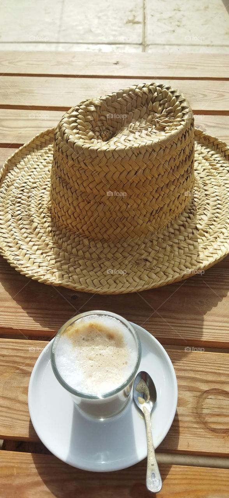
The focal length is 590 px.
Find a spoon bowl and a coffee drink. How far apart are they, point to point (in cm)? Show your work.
Spoon bowl: at (144, 394), depth ≈ 55.3 cm
Coffee drink: at (97, 361), depth ≈ 52.6 cm
Offset in the image plane ≈ 5.7 cm
Depth offset = 55.3 − 52.6 = 2.7 cm
Distance = √(offset in the image plane² + depth offset²) = √(5.7² + 2.7²) = 6.3 cm
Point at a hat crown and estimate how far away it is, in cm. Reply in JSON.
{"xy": [124, 162], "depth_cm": 61.4}
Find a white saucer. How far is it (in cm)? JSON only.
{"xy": [108, 432], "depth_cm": 53.6}
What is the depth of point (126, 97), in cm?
70.0
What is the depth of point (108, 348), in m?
0.54
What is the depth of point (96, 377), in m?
0.52
